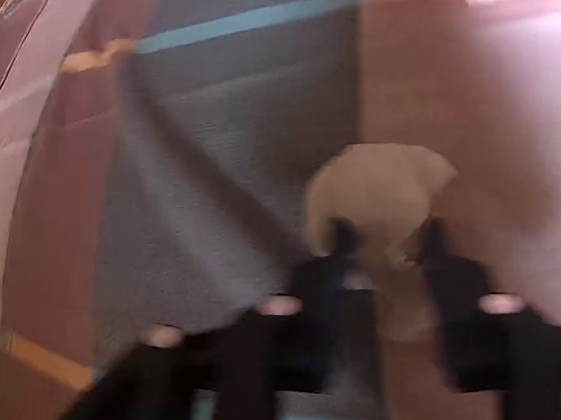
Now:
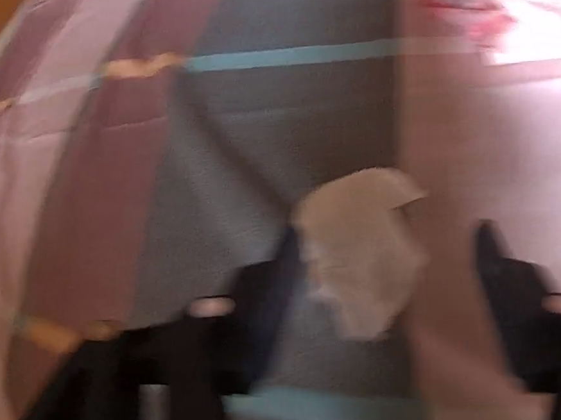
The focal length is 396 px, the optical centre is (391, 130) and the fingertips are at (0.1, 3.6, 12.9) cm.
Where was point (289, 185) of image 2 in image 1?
[238, 169]
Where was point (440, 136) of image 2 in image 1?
[412, 96]
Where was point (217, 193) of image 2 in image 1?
[165, 185]
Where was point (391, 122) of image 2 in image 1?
[355, 85]
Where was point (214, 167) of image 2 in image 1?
[160, 155]
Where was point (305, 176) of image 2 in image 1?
[255, 157]
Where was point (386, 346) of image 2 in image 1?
[352, 361]
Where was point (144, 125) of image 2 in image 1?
[97, 119]
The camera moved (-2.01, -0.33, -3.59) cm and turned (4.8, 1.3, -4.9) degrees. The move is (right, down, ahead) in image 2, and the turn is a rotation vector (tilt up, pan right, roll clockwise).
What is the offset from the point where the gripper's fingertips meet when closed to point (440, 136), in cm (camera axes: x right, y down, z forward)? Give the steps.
In image 1: (412, 96)
Lens distortion: small
Without the rotation = (412, 96) rotated by (-4.8, -1.3, 4.9) degrees = (404, 131)
Parallax in x = 404 - 440 = -36 px
Pixels from centre = 404 - 391 = 13 px
Depth = (focal length * move right - pixels from centre * move ahead) / parallax = (396 * (-2.01) - 13 * (-3.59)) / (-36) = (-795.96 - (-46.67)) / (-36) = -749.29 / (-36) = 20.8 cm
Right of the camera = (x - centre x) * depth / focal length = (440 - 391) * 20.8 / 396 = 2.6 cm
Down from the camera = (y - centre y) * depth / focal length = (136 - 130) * 20.8 / 396 = 0.3 cm
Offset = (right, down, depth) - fingertips = (2.6, 0.3, 20.8) - (0.1, 3.6, 12.9) = (2.5, -3.3, 7.9) cm
Between the fingers? no
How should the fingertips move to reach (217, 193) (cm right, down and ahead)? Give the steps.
In image 1: (165, 185)
Lens distortion: too large to triangulate
Depth ≈ 19.5 cm
Right of the camera ≈ -9.3 cm
Down from the camera ≈ 3.4 cm
Offset = (right, down, depth) - fingertips = (-9.3, 3.4, 19.5) - (0.1, 3.6, 12.9) = (-9.4, -0.2, 6.6) cm
Between the fingers? no
